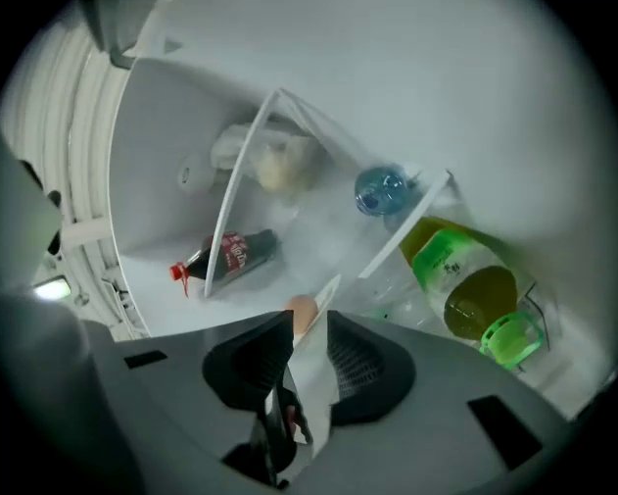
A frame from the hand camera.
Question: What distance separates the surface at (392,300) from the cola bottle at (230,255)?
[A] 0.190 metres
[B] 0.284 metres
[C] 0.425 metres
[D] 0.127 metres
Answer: C

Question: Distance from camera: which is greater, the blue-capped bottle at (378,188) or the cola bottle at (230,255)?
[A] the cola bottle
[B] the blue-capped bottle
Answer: A

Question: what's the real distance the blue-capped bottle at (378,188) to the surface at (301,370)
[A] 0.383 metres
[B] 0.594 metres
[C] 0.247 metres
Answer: A

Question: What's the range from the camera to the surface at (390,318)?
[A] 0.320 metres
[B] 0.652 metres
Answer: A

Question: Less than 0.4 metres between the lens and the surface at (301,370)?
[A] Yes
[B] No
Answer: A

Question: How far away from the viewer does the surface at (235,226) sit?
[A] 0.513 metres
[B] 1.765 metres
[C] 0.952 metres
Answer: A

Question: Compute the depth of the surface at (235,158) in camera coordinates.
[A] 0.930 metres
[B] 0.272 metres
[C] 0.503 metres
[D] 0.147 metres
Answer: B

